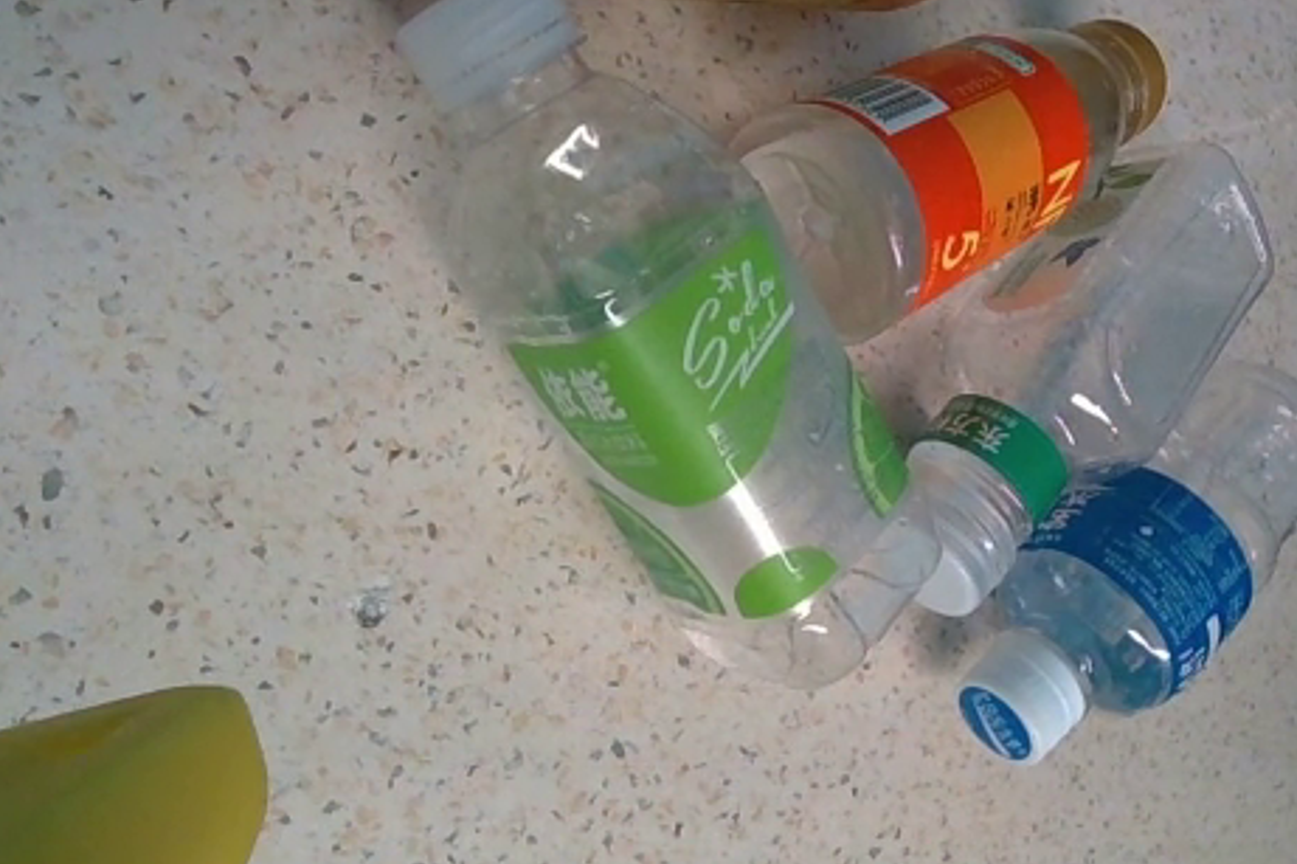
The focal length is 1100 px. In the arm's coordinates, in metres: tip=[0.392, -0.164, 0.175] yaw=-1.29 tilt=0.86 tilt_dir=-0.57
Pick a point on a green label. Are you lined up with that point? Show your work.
Green label: at (983, 426)
Where the gripper would land if it went straight down: (271, 553)
Gap right in the picture ≈ 0.167 m
Gap up in the picture ≈ 0.025 m
Picture right, in the arm's axes = (cos(yaw), sin(yaw)) = (cos(-1.29), sin(-1.29)) = (0.277, -0.961)
Picture up, in the arm's axes = (-sin(yaw), cos(yaw)) = (0.961, 0.277)
Move = gap right * picture right + gap up * picture up = 0.167 * (0.277, -0.961) + 0.025 * (0.961, 0.277) = (0.070, -0.154) m
New position = tip + move = (0.392, -0.164) + (0.070, -0.154) = (0.462, -0.318) m
Distance to move = sqrt(0.070^2 + (-0.154)^2) = 0.169 m
Lined up (within 0.02 m)? 0.169 >= 0.02, so no
